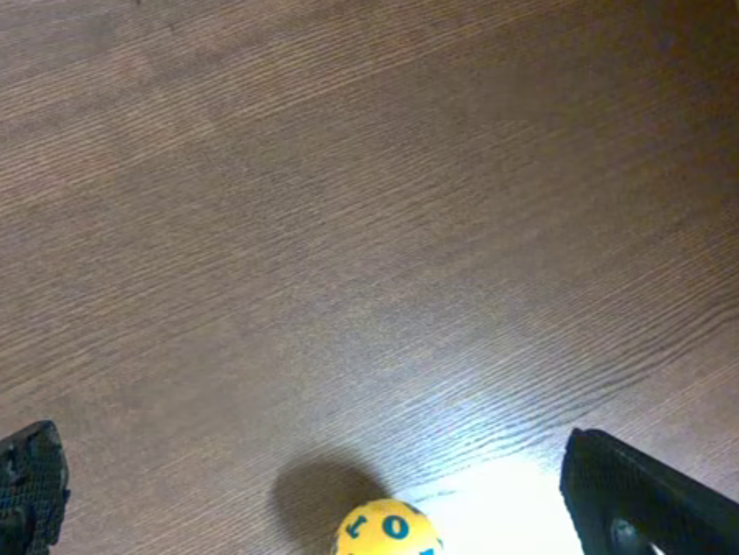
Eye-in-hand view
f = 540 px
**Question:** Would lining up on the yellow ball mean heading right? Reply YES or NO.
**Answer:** YES

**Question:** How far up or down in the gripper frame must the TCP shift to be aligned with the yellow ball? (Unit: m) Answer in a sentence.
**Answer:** Move 0.19 meters down.

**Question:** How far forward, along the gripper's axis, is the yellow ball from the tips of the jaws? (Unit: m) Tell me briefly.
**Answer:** Looks like 0.14 meters.

